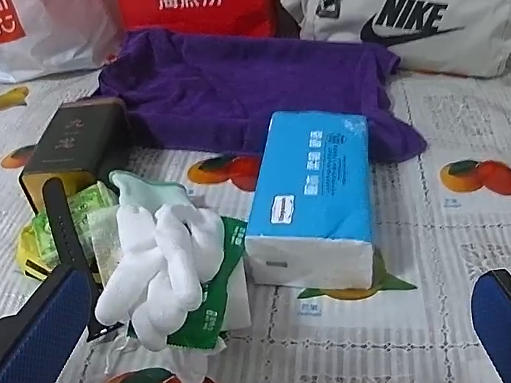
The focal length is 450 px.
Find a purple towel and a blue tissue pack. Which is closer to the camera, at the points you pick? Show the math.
Purple towel: at (207, 93), depth ≈ 55.5 cm
Blue tissue pack: at (309, 229), depth ≈ 29.9 cm
Depths: 29.9 < 55.5
Closer to the camera: blue tissue pack
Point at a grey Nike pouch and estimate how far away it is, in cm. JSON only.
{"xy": [456, 6], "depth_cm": 54.6}
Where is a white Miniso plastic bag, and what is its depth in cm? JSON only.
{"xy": [32, 13], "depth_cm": 54.2}
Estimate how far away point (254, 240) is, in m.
0.301
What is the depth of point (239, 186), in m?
0.424
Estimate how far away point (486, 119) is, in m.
0.495
